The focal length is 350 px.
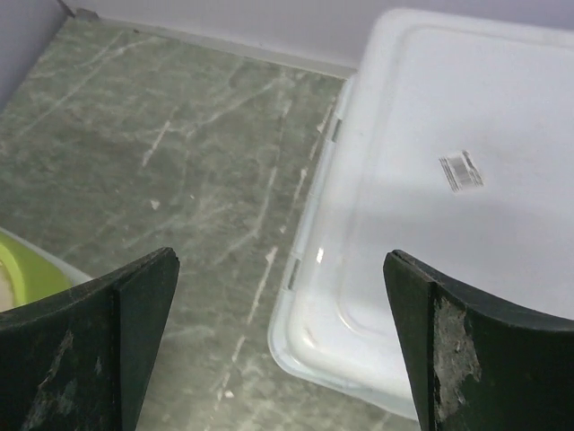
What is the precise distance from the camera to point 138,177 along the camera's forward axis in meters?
0.498

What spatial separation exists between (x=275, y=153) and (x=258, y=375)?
282 mm

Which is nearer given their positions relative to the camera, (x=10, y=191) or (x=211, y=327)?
(x=211, y=327)

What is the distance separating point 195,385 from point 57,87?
0.513 m

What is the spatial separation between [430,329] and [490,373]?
0.030 metres

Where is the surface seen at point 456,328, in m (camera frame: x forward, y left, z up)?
(0.090, -0.042, -0.029)

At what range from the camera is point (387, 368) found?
0.259 metres

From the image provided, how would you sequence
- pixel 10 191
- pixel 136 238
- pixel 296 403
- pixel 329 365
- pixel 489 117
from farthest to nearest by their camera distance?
pixel 10 191 → pixel 136 238 → pixel 296 403 → pixel 489 117 → pixel 329 365

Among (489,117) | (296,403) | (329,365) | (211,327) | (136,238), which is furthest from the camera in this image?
(136,238)

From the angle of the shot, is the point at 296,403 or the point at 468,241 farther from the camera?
the point at 296,403

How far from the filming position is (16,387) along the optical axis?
61 millimetres

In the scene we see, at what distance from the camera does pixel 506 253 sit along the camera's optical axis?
28.0 cm

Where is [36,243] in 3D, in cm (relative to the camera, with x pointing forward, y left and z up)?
(47.7, 35.2, -4.2)

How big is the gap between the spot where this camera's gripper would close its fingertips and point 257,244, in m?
0.304

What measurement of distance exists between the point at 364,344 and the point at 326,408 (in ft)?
0.531

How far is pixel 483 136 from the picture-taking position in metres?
0.315

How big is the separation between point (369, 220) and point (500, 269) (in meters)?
0.109

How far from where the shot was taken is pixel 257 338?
411mm

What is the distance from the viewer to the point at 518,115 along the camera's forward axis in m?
0.318

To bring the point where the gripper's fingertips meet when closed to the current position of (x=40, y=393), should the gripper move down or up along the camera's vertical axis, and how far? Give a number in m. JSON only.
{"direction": "down", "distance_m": 0.018}

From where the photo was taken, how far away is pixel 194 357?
410 mm

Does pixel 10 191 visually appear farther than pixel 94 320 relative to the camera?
Yes

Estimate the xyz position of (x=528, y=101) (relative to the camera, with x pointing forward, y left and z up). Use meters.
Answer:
(0.322, -0.217, 0.103)

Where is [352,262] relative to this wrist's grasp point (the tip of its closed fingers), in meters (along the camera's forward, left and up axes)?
(0.138, -0.050, -0.024)

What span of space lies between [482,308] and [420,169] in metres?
0.242

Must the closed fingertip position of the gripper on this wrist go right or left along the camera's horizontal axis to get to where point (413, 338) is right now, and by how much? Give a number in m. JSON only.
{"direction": "right", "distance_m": 0.044}

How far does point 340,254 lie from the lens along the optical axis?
290mm
